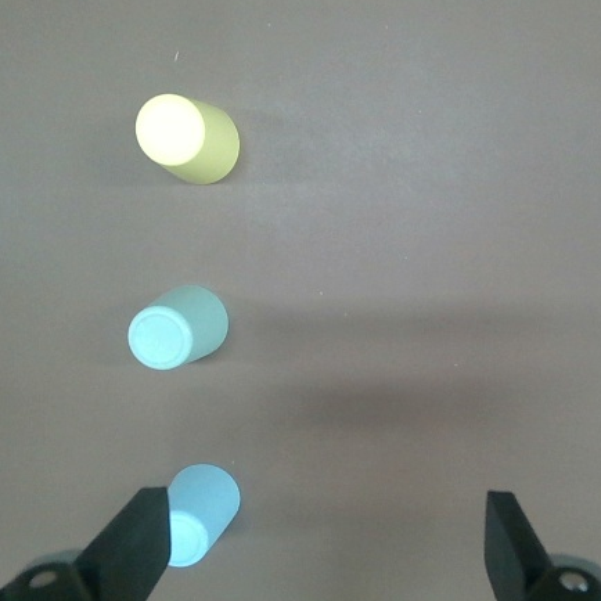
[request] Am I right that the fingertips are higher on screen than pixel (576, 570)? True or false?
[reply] true
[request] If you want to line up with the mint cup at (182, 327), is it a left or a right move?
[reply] left
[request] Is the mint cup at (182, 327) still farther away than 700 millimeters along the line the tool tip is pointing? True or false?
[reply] false
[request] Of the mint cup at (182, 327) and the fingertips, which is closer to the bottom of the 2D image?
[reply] the fingertips
